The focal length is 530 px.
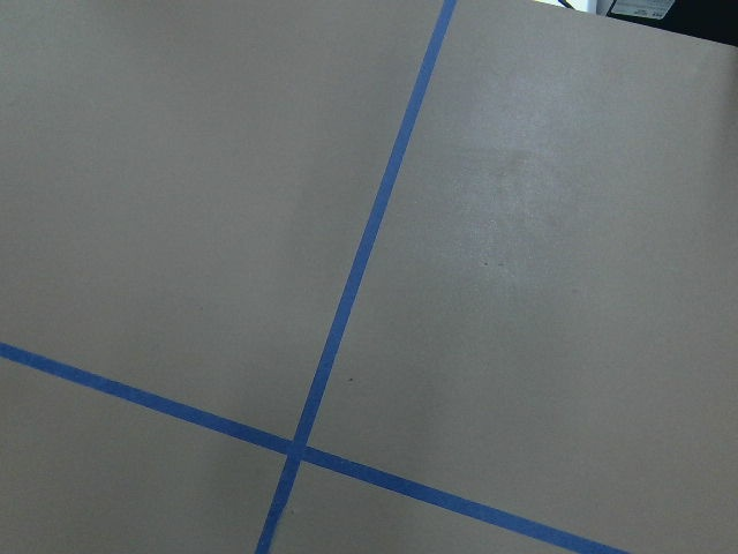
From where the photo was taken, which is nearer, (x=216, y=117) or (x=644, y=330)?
(x=644, y=330)

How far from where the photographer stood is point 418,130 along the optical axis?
0.425m

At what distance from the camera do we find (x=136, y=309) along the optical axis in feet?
1.310

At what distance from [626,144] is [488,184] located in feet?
0.372

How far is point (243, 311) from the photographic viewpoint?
1.299 ft

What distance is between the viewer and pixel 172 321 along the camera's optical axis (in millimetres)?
396

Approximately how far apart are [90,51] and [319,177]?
0.234 m

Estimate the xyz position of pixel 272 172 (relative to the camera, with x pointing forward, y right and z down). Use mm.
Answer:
(422, -77, -81)

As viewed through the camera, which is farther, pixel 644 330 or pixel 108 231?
pixel 108 231

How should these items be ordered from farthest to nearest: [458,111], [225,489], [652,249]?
[458,111] > [652,249] > [225,489]

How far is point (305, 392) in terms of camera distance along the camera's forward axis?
0.380 meters

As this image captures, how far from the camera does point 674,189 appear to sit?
15.94 inches

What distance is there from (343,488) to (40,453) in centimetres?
21.7

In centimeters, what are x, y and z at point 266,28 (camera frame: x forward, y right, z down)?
(45.3, -8.7, -21.0)

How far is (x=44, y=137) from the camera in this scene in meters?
0.437

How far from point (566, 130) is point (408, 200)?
13.7cm

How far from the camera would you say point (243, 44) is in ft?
1.478

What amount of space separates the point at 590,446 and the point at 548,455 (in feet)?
0.098

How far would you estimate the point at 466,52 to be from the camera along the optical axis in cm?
44.1

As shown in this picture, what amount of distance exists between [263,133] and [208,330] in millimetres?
163

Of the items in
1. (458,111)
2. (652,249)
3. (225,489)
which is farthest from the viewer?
(458,111)

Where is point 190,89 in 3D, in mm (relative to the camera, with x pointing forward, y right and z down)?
(442, -148, -154)
